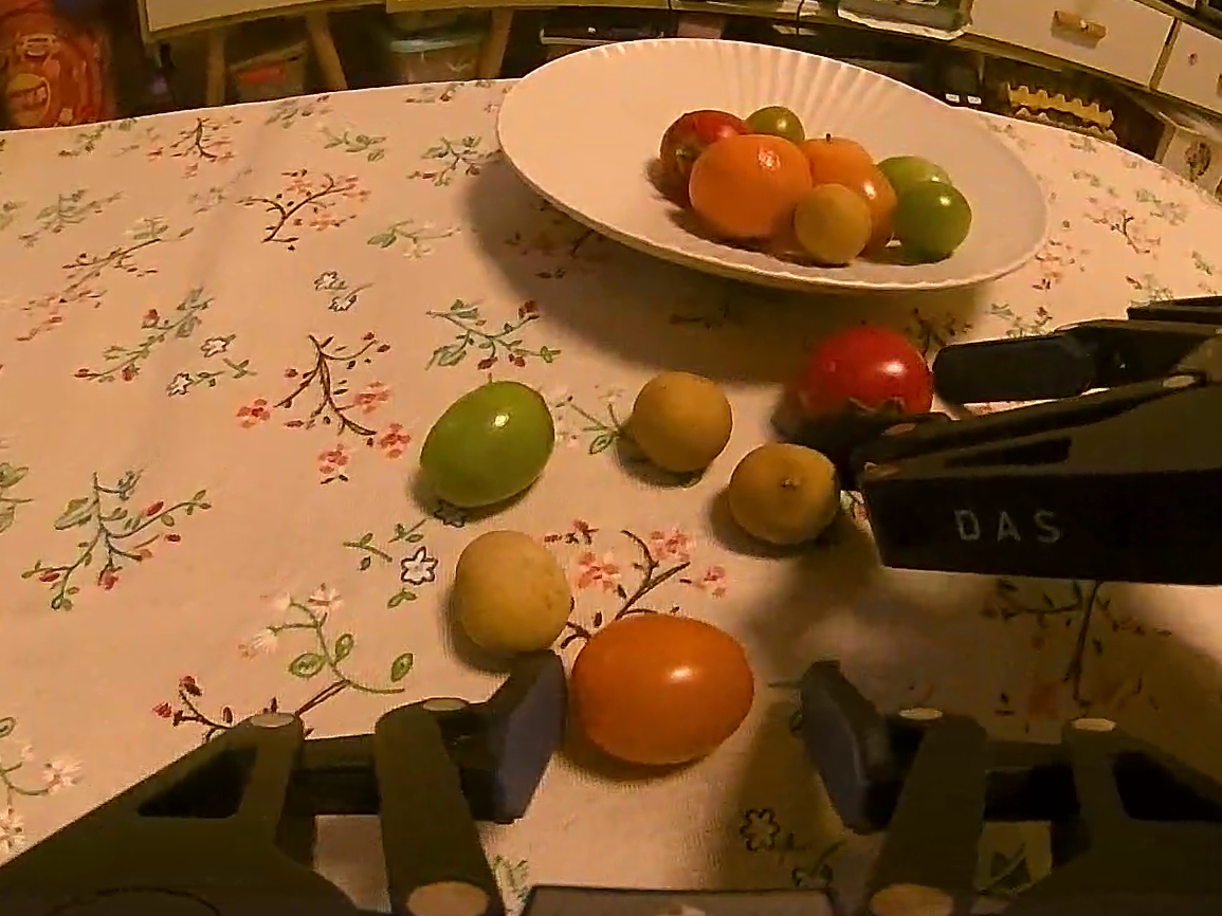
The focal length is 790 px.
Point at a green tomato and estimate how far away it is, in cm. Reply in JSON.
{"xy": [491, 440], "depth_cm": 18.5}
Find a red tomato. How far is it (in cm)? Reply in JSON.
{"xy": [867, 368], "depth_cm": 20.4}
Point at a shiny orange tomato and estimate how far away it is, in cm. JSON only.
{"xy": [661, 688], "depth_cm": 14.5}
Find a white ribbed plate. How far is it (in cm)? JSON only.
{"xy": [585, 120], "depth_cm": 29.3}
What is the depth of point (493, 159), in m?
0.31
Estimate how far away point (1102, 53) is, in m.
1.16
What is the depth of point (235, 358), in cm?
21.8
